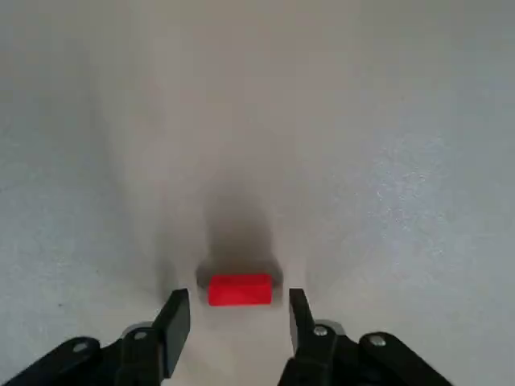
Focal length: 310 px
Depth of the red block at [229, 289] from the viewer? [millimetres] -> Around 154 millimetres.
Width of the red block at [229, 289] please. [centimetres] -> 1.5 centimetres, roughly.
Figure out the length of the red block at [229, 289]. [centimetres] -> I'd put the red block at [229, 289] at 3.1 centimetres.
